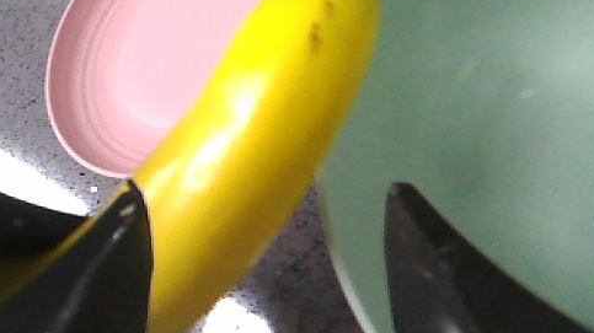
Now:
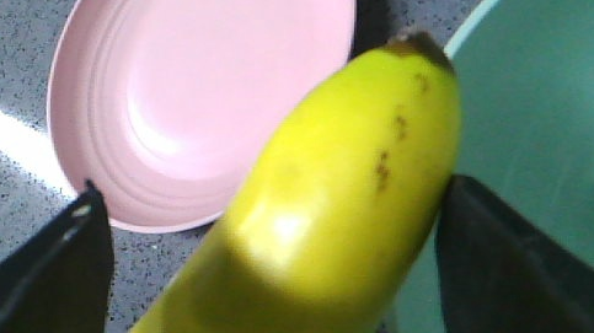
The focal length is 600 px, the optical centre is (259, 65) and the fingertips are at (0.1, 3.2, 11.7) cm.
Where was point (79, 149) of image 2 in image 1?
[74, 119]
